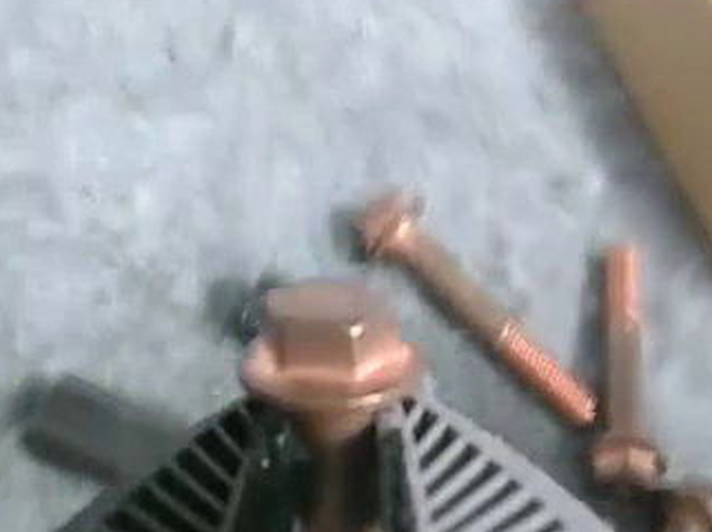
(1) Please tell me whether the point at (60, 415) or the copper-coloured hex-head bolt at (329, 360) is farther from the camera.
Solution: point at (60, 415)
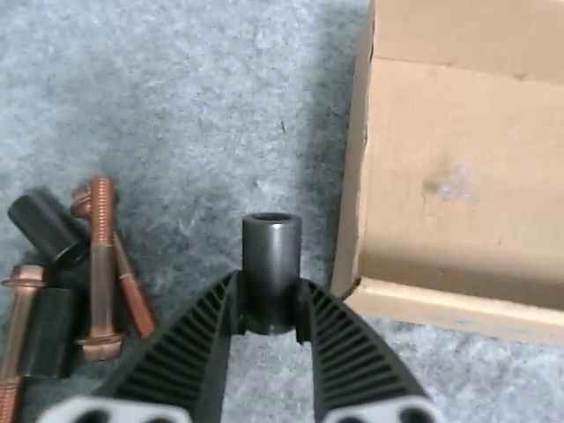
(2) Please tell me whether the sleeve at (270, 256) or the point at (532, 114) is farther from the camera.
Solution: point at (532, 114)
